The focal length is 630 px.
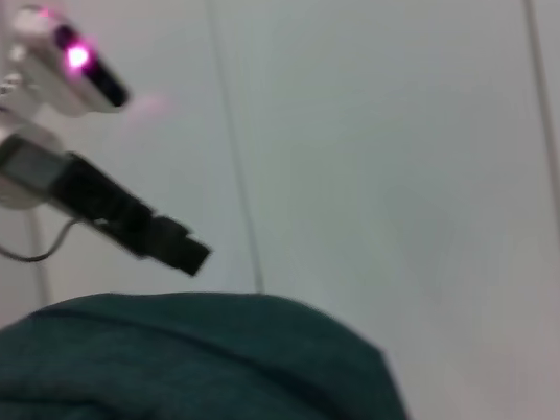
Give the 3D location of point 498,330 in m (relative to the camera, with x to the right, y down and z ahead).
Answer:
(0.169, 0.093, 0.491)

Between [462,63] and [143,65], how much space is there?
0.455m

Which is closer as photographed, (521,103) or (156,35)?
(521,103)

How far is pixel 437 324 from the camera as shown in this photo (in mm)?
533

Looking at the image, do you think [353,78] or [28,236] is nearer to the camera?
[353,78]

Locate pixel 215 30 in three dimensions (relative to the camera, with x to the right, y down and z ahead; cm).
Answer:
(-6.9, -19.3, 68.1)

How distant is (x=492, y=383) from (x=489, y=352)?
26 mm

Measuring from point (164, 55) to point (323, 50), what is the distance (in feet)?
0.867

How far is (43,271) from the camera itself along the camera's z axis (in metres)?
1.183

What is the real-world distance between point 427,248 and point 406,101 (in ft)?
0.400

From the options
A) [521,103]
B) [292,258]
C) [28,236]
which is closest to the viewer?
[521,103]

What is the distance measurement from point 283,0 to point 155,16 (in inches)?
8.94

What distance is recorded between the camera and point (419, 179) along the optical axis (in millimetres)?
518

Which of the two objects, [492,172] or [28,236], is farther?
[28,236]

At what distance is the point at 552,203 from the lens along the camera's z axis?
1.446ft

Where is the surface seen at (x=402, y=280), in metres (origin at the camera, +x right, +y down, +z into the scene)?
(0.107, 0.062, 0.552)

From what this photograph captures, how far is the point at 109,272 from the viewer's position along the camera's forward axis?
973mm

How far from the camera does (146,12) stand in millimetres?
773

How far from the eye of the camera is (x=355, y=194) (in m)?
0.572

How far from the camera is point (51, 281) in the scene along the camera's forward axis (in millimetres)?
1153

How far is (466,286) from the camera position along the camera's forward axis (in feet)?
1.655

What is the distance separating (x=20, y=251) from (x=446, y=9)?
37.72 inches

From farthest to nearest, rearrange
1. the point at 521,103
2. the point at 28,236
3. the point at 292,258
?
1. the point at 28,236
2. the point at 292,258
3. the point at 521,103
